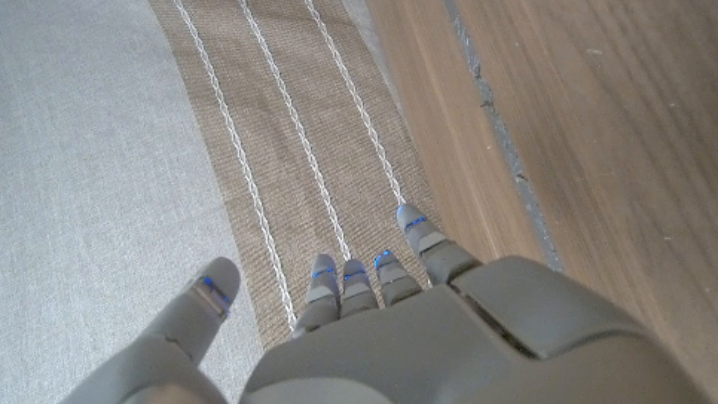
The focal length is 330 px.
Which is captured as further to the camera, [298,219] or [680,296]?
[298,219]

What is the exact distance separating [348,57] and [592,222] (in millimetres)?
490

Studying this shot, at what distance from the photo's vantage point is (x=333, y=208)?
515 millimetres

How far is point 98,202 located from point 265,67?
35.3cm

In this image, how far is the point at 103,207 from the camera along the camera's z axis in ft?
1.782

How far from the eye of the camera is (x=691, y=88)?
123 millimetres

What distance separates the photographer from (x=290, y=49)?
602 mm

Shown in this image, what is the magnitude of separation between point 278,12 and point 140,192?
37.9 cm

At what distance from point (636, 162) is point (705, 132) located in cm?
3.0

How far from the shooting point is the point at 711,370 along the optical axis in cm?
13.9

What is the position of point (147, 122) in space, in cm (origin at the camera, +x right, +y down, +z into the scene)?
(-37.3, -12.7, 58.3)

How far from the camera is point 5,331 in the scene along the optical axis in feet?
1.612

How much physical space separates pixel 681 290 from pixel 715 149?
5.9cm

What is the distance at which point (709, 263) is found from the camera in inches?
5.12

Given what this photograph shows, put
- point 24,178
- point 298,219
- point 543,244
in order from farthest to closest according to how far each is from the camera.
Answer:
point 24,178 > point 298,219 > point 543,244

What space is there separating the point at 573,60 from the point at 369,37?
0.475 m

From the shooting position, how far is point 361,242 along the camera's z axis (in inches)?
19.61

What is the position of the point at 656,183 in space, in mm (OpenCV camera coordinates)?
(123, -7, 145)

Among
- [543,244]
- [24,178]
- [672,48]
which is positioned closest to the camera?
[672,48]

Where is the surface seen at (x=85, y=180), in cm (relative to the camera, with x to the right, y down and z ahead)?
(-47.2, -3.3, 56.0)

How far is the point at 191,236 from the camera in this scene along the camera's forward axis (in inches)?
20.34

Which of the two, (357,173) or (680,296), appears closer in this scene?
(680,296)
